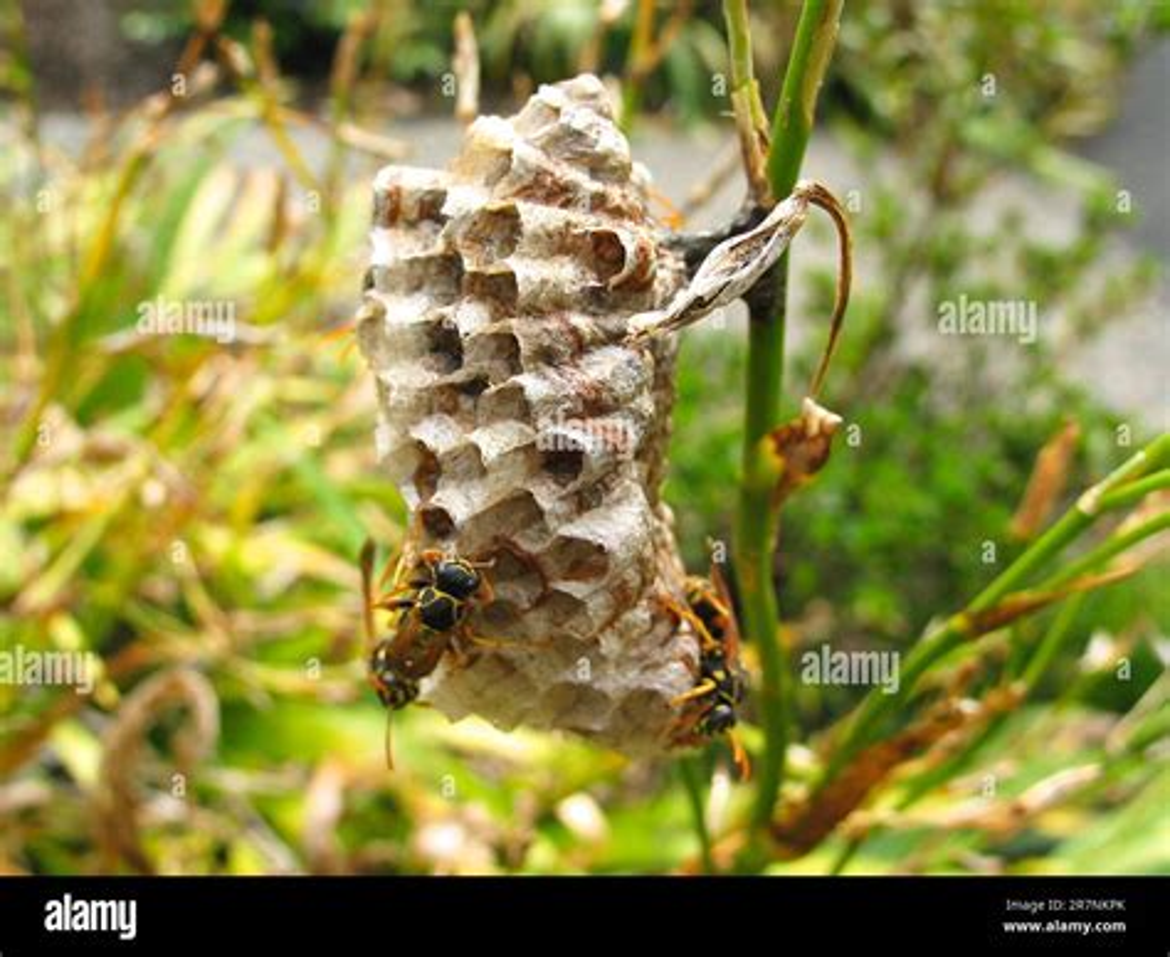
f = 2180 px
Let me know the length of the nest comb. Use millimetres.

That's around 57 mm.

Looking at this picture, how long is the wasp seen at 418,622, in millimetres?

Looks like 21 mm.

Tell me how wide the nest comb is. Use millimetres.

27 mm wide.

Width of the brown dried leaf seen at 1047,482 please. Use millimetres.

I'd put it at 4 mm.

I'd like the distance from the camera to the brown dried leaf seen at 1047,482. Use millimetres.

Estimated at 262 mm.

